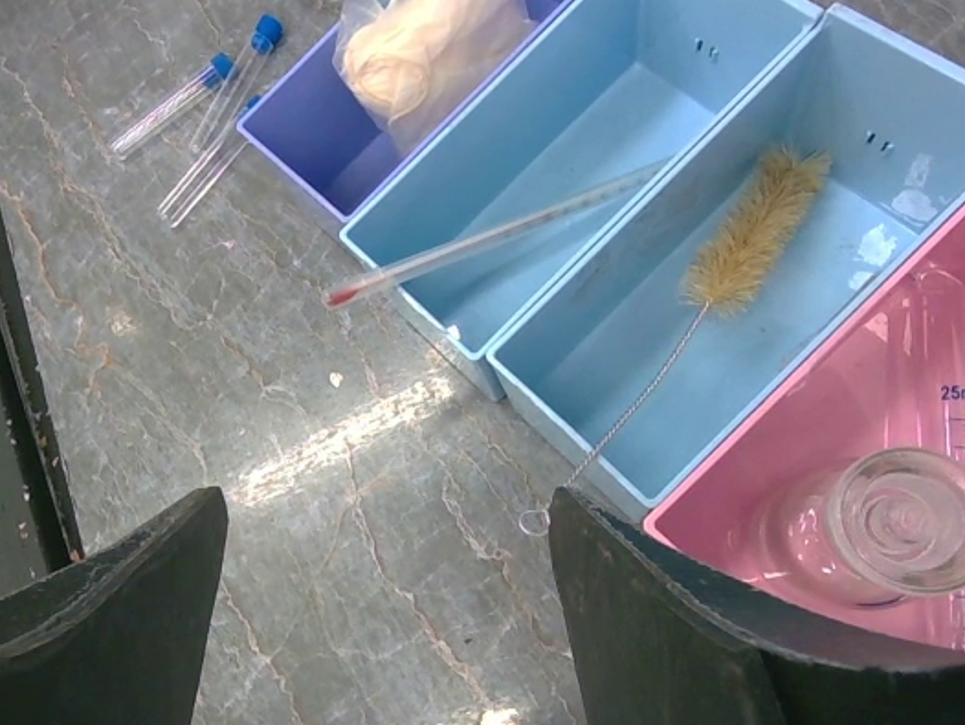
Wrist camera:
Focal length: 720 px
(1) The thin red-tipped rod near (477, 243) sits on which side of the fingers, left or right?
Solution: right
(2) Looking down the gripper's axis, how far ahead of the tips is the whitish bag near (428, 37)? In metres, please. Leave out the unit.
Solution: 0.215
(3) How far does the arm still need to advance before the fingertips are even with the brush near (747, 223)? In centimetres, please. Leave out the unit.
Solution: 14.4
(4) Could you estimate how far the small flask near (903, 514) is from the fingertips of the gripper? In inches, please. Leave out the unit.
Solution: 5.4
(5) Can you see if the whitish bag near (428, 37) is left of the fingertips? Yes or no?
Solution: No
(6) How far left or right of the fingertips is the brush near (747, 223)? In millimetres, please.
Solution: right: 134
